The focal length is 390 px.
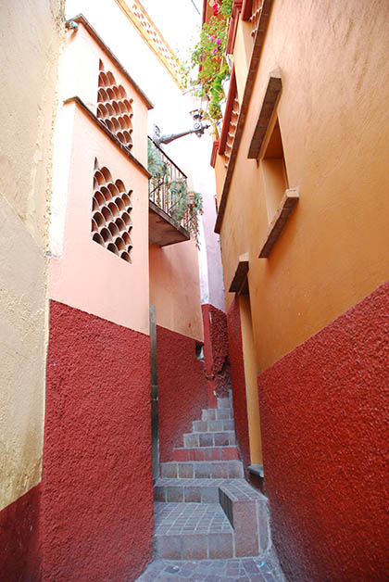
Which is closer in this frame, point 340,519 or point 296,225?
point 340,519

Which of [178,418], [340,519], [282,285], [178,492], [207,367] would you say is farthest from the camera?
[207,367]

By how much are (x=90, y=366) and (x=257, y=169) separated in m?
2.60

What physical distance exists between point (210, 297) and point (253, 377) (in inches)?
141

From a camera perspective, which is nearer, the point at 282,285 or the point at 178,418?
the point at 282,285

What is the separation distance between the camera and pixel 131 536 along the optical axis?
11.1 ft

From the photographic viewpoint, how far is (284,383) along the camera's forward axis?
3209mm

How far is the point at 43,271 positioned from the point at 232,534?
318cm

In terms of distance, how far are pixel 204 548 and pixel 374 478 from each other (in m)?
2.83

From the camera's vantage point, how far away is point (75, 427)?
287 centimetres

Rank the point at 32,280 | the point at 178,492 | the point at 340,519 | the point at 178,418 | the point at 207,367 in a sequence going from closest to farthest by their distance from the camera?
the point at 340,519 → the point at 32,280 → the point at 178,492 → the point at 178,418 → the point at 207,367

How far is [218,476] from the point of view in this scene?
544cm

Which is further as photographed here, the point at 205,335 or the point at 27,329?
the point at 205,335

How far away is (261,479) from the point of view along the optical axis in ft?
14.1

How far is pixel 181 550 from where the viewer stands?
388 centimetres

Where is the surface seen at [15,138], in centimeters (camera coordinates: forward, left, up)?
(260, 119, 102)

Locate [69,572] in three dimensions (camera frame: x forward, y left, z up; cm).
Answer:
(260, 83, -188)

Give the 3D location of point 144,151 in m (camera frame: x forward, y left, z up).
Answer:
(5.00, 0.65, 1.79)

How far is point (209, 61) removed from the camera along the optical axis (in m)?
6.18

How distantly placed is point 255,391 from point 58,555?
3112 millimetres

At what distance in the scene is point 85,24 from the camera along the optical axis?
405 centimetres

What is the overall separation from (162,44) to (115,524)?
9.88 meters

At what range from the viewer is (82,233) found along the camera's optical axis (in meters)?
3.39
